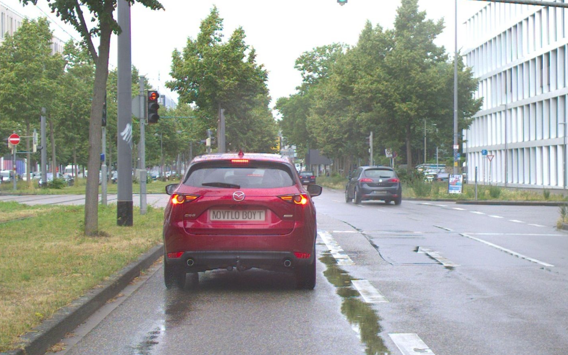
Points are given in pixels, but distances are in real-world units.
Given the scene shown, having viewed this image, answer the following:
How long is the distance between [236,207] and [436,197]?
4927 centimetres

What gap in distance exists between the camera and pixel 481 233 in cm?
3091

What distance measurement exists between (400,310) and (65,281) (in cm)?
397

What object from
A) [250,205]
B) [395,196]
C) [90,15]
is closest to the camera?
[250,205]

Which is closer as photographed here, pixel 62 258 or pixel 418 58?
pixel 62 258

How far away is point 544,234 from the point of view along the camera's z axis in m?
31.0

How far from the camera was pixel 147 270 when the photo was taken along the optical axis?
18.1m

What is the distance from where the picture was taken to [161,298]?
1570 cm

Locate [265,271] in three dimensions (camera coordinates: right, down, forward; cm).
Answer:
(-22, 109, 1598)

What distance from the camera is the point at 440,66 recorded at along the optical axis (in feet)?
261

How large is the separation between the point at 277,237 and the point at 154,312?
7.13 ft

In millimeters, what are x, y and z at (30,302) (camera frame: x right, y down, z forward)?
(-2459, 1206, 13397)

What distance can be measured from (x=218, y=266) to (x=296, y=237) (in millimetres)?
967

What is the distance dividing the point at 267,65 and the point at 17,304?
2610 inches

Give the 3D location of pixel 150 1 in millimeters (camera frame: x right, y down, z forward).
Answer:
(-2544, -3320, 26284)

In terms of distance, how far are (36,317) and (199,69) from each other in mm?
67139

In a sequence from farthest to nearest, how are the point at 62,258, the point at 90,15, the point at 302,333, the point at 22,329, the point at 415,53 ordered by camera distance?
the point at 415,53
the point at 90,15
the point at 62,258
the point at 302,333
the point at 22,329

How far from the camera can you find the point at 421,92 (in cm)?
7783

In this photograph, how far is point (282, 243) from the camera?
15.8 meters

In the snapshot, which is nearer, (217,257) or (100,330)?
(100,330)

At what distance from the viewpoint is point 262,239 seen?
15.8 meters

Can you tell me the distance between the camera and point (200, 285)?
16011 mm
